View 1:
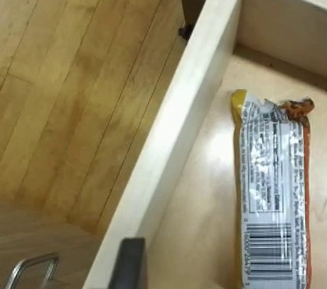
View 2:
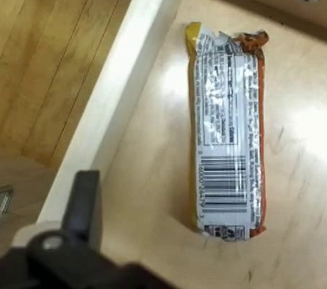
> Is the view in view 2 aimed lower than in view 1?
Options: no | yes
yes
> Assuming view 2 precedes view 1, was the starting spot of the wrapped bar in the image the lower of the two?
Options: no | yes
no
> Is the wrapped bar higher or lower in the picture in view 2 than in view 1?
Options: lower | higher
higher
